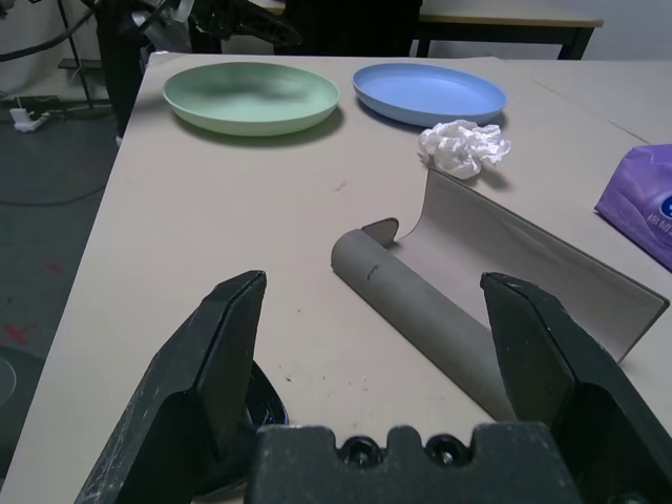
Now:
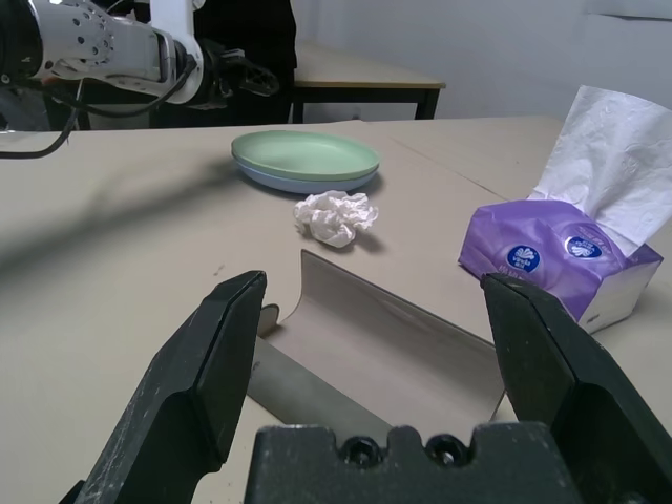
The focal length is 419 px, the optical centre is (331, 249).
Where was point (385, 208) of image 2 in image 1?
[518, 145]
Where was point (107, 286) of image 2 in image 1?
[240, 188]
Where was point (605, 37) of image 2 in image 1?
out of view
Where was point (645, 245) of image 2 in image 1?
out of view
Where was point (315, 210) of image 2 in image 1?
[443, 137]
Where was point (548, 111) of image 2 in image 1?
out of view
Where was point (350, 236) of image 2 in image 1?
[475, 169]
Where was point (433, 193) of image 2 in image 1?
[572, 137]
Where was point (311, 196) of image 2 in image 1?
[439, 125]
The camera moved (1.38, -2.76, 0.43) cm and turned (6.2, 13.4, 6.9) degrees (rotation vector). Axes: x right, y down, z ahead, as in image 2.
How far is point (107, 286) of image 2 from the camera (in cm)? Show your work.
Same point in image 1: (240, 188)
Lens distortion: small
Corrected for the turn = (240, 188) rotated by (-6.2, -13.4, -6.9) degrees = (127, 249)
Disparity in y = 249 - 286 = -37 px
Pixels from centre = 249 - 249 = 0 px
Depth = (focal length * move down - pixels from centre * move ahead) / disparity = (419 * (-2.76) - 0 * 0.43) / (-37) = (-1156.44 - 0) / (-37) = -1156.44 / (-37) = 31.3 cm
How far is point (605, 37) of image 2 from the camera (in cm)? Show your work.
Same point in image 1: out of view, so can't triangulate
Estimated depth ~ 133.7 cm
